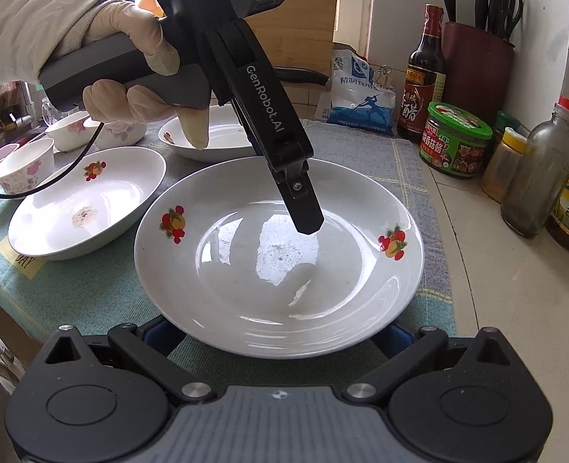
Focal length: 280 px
Tell me how far into the scene the spot at <279, 150> sits, measured from the camera. Answer: ~4.8 inches
In this picture, how far from the camera is the spot at <295, 443>? Answer: ~1.5 inches
Could you check which is nearer to the camera, the spot at <362, 353> or the spot at <85, 373>? Answer: the spot at <85, 373>
Is the spot at <103, 236> or is the spot at <181, 16> the farther one from the camera? Answer: the spot at <103, 236>
Is the spot at <53, 253> less than 10 inches away from where the picture was taken? Answer: yes
